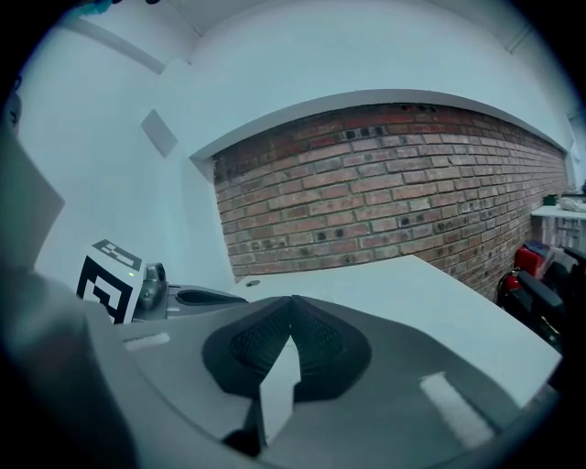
Query: In this photo, does point 177,211 lie less than 260 millimetres from the point the shot was taken from?
A: Yes B: No
Result: B
Query: Nearer to camera: point 366,253, or point 172,291?
A: point 366,253 B: point 172,291
Result: B
Query: Now determine: point 362,190 or point 243,168, which is farther from the camera?
A: point 362,190 B: point 243,168
Result: B
